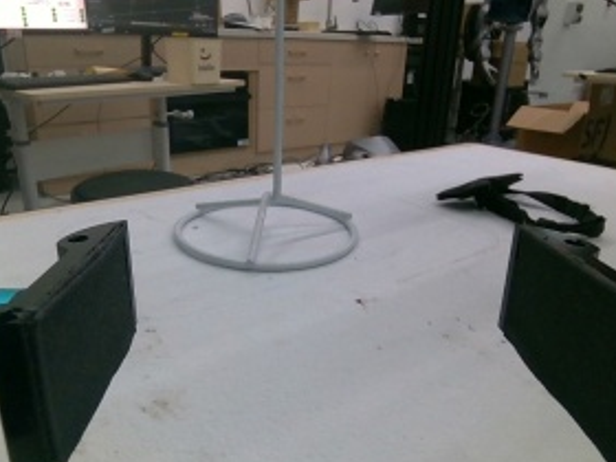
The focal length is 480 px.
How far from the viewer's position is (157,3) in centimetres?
177.4

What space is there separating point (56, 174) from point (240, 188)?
1562 mm

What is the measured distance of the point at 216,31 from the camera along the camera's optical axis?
1.984 metres

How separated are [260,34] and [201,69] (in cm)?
135.3

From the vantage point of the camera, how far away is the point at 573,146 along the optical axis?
2.150 m

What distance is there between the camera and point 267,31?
282.8 centimetres

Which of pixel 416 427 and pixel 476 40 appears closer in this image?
pixel 416 427

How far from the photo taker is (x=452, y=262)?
1.076 feet

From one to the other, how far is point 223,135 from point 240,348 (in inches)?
110.28

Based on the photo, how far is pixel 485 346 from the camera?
0.779ft

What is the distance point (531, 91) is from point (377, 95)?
1.502 m

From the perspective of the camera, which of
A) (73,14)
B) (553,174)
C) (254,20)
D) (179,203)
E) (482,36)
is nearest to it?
(179,203)

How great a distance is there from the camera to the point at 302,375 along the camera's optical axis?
0.210m

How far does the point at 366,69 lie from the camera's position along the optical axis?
10.980 feet

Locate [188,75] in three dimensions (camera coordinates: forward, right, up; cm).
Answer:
(158.5, -40.9, 52.6)

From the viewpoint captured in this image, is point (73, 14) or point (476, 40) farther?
point (476, 40)

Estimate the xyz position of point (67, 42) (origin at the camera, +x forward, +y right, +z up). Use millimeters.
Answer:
(2167, -1146, 894)

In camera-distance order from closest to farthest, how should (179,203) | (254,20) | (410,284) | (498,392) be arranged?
(498,392)
(410,284)
(179,203)
(254,20)

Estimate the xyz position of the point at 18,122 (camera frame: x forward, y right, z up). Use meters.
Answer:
(1.525, -0.975, 0.367)

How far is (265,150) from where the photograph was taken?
309.1 cm

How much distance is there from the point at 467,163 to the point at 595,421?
562 millimetres

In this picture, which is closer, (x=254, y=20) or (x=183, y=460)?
(x=183, y=460)

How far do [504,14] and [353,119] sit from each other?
3167mm
